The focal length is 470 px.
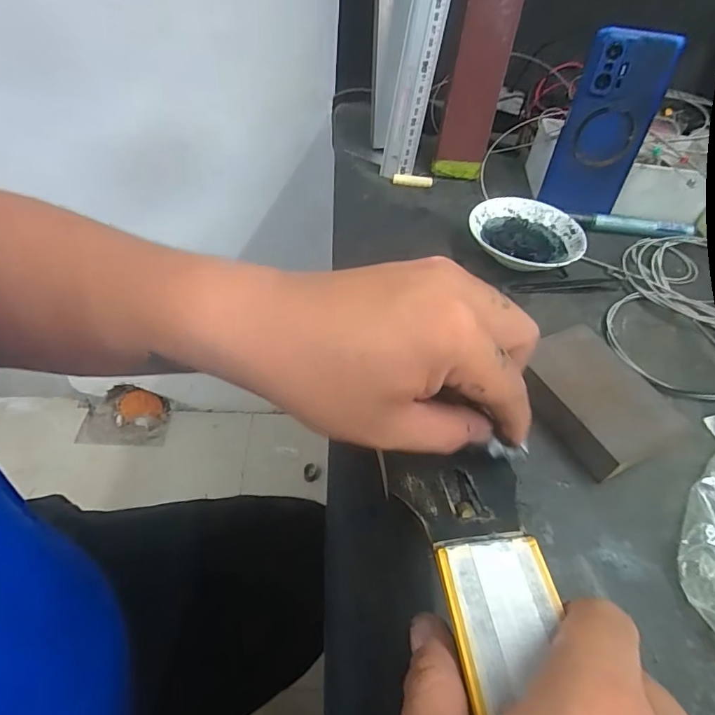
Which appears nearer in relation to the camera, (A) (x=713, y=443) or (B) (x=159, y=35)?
(A) (x=713, y=443)

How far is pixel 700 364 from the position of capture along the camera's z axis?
380 millimetres

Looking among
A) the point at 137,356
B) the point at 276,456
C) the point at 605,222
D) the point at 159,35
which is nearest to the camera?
the point at 137,356

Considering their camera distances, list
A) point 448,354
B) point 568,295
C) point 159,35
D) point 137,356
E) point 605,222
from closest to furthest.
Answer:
point 448,354
point 137,356
point 568,295
point 605,222
point 159,35

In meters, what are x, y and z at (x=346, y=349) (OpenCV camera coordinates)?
(-0.004, -0.003, 0.185)

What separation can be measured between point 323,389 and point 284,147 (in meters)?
0.698

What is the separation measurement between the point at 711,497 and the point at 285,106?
0.720 metres

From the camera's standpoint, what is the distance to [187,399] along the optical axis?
116.5 centimetres

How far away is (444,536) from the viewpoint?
0.208 meters

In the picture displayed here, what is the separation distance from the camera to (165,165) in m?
0.837

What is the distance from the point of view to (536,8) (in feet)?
1.842

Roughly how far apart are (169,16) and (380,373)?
70.0 cm

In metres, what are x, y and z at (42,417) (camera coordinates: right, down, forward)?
(-0.790, 0.149, 1.184)

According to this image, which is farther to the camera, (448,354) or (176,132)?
(176,132)

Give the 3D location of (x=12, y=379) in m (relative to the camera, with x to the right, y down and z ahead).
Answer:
(-0.822, 0.052, 1.124)

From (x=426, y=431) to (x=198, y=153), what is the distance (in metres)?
0.785

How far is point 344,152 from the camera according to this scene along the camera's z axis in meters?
0.552

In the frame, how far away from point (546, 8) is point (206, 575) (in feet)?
2.437

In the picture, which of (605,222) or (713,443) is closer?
(713,443)

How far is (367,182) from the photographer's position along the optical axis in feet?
1.748

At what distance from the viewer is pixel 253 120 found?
2.479 ft

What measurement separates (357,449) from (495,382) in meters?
0.126

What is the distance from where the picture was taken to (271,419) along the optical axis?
46.80 inches
